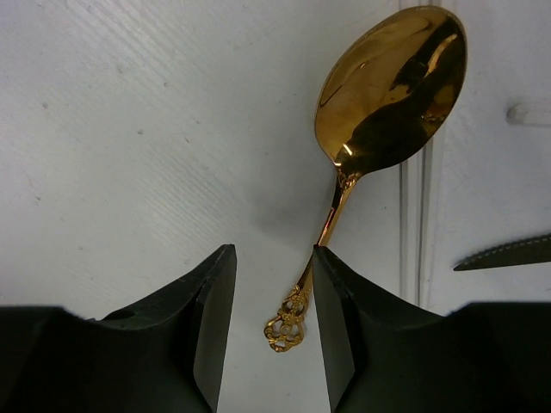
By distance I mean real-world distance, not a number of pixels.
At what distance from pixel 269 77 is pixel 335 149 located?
0.116 feet

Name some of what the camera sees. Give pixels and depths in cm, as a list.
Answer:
- dark knife (508, 254): 16.0 cm
- gold spoon (392, 86): 10.5 cm

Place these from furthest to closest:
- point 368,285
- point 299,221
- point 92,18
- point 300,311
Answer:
point 300,311 > point 299,221 > point 92,18 > point 368,285

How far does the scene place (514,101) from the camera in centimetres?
12.0

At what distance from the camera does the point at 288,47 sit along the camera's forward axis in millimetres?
116

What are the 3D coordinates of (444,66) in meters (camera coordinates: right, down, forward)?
(0.051, -0.041, 0.099)

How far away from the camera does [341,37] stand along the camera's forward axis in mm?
113

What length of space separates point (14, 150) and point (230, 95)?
10.5cm

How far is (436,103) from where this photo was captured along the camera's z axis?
0.11 meters

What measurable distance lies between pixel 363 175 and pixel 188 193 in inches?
3.11

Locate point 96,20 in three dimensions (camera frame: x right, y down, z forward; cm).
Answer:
(-6.1, -6.4, 11.6)

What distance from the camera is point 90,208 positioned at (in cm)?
16.9

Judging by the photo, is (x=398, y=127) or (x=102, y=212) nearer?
(x=398, y=127)

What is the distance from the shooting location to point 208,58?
121mm

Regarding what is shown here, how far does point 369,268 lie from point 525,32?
116mm

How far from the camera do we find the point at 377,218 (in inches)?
6.17

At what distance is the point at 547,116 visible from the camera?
4.79 inches

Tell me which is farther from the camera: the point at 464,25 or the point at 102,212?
the point at 102,212
